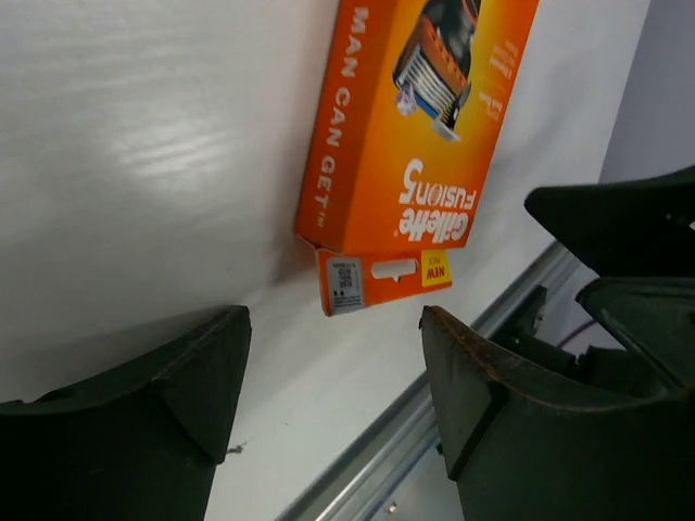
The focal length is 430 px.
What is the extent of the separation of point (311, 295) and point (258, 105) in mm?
79

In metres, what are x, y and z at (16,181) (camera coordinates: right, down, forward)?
(-0.070, -0.018, 0.089)

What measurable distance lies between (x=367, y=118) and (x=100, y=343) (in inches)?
3.93

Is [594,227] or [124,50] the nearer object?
[124,50]

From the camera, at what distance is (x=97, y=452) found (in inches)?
2.39

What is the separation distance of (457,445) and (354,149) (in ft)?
0.293

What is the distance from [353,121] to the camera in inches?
5.22

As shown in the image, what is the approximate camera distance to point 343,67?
5.27 inches

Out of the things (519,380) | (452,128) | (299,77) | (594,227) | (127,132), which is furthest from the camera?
(594,227)

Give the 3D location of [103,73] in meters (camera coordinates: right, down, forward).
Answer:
(-0.055, -0.043, 0.094)

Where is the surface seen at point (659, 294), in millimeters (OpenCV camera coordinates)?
(104, 9, 141)

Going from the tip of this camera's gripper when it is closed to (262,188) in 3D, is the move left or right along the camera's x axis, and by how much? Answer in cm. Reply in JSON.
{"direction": "left", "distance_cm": 2.3}

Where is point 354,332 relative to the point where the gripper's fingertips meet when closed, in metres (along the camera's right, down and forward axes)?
(0.008, 0.017, 0.064)

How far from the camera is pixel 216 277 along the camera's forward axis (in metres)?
0.137

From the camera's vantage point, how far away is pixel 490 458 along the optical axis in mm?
79

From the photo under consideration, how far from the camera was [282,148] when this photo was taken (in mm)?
139

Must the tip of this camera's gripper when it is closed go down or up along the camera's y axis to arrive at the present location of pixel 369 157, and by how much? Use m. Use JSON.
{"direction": "up", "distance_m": 0.051}

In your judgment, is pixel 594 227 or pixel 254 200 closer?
pixel 254 200

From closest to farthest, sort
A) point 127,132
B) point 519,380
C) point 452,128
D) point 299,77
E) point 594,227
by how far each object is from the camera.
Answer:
1. point 519,380
2. point 127,132
3. point 299,77
4. point 452,128
5. point 594,227

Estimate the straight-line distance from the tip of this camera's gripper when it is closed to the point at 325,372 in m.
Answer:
0.066

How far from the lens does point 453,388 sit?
4.15 inches

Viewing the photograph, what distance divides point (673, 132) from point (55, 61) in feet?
1.985

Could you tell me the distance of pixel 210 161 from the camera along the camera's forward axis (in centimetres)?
12.1

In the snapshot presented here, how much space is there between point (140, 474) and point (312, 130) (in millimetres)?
112

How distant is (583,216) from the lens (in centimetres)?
22.8

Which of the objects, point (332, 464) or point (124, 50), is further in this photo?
point (332, 464)

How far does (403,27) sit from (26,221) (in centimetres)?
11.2
